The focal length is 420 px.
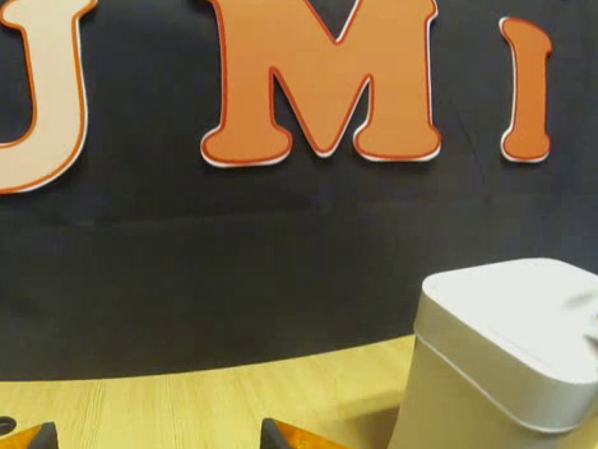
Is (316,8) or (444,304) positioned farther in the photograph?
(316,8)

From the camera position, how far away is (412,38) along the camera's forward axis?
0.532 m

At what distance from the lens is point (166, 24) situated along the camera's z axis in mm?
420

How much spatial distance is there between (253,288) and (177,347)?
0.160 m

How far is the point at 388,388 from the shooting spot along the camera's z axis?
2.012 feet

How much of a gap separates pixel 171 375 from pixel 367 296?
359 mm

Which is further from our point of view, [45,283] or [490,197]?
[490,197]

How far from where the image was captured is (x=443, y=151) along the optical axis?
61.5cm

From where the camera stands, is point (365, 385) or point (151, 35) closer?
point (151, 35)

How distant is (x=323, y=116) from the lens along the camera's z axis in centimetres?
53.3

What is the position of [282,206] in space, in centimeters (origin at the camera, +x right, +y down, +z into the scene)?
(-2.2, -2.8, 55.9)

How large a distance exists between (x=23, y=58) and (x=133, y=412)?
1.911 feet

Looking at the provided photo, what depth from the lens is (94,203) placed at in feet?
1.513

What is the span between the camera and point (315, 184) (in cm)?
56.6

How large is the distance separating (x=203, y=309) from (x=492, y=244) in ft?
1.793

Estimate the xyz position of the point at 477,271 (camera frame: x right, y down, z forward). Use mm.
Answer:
(189, 47, 392)

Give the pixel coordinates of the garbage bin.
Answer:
[517,379]

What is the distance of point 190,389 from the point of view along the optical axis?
58.5 centimetres
